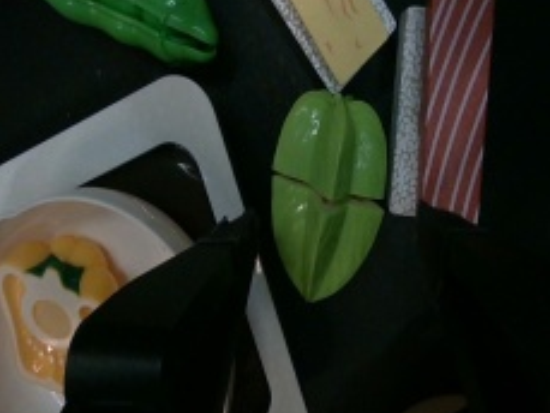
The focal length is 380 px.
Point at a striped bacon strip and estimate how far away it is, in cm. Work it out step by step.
Position in the image: (459, 32)
Endpoints: (425, 104), (487, 108)
Apparent size = sqrt((487 - 425)^2 + (108 - 104)^2) = 62 px
Actual size: about 2.6 cm
Distance = focal length * actual size / apparent size = 380 * 2.6 / 62 = 15.9 cm
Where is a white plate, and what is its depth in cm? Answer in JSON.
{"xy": [128, 246], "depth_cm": 16.4}
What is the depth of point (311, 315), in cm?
20.2
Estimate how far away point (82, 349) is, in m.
0.073
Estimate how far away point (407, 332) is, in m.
0.200
